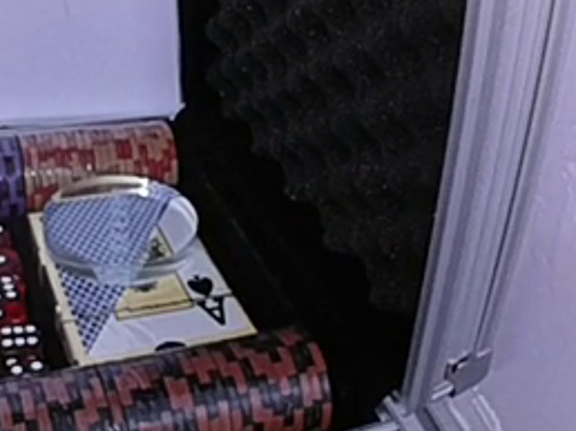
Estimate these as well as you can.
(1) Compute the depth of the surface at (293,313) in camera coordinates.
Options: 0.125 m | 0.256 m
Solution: 0.256 m
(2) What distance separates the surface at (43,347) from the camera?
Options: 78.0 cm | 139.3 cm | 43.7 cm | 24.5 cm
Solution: 24.5 cm
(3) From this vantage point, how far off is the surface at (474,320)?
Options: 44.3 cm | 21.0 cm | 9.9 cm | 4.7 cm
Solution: 21.0 cm
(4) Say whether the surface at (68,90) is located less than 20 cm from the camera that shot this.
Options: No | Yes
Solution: No
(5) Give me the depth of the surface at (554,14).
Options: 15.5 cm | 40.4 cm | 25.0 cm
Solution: 15.5 cm
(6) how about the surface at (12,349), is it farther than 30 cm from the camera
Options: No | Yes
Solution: No
